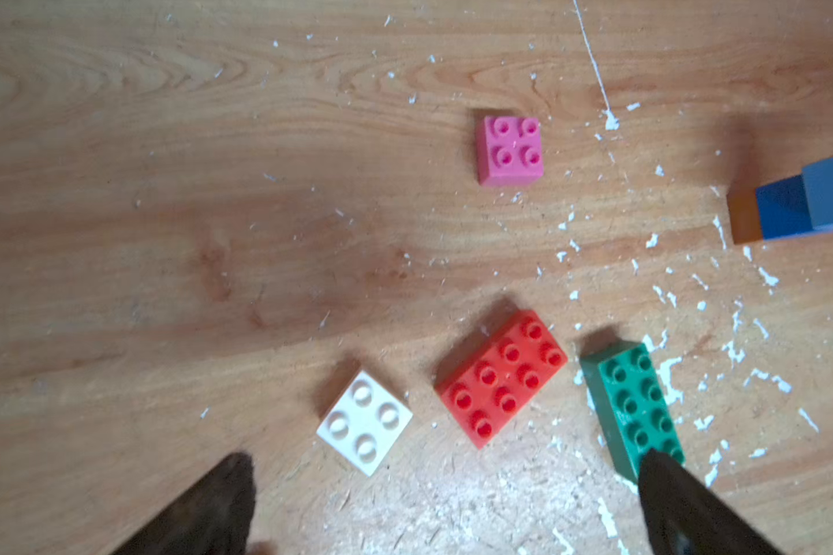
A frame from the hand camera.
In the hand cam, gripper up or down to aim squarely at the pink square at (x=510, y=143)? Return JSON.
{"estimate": "up"}
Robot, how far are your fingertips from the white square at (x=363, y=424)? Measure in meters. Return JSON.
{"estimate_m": 0.093}
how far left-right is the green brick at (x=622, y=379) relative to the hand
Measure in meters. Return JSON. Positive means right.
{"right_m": 0.096}
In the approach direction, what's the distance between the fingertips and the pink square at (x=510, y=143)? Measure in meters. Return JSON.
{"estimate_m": 0.154}
